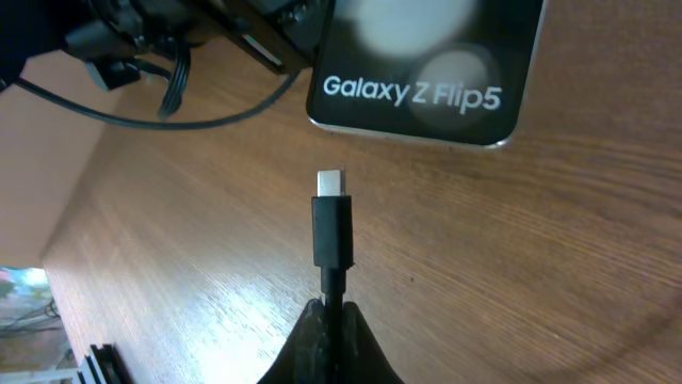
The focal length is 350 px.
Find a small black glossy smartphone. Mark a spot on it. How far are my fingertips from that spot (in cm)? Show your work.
Where the fingertips would meet: pixel (337, 318), depth ≈ 9.5 cm
Small black glossy smartphone: pixel (422, 65), depth ≈ 11.4 cm
Forward = object depth - fingertip depth = 11.4 - 9.5 = 1.9 cm
Right of the fingertips ≈ 2.8 cm
Down from the fingertips ≈ -7.6 cm
Total distance = √(forward² + right² + down²) = √(1.9² + 2.8² + (-7.6)²) = 8.3 cm
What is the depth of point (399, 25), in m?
0.12
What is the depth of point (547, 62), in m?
0.22
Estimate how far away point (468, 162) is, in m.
0.23
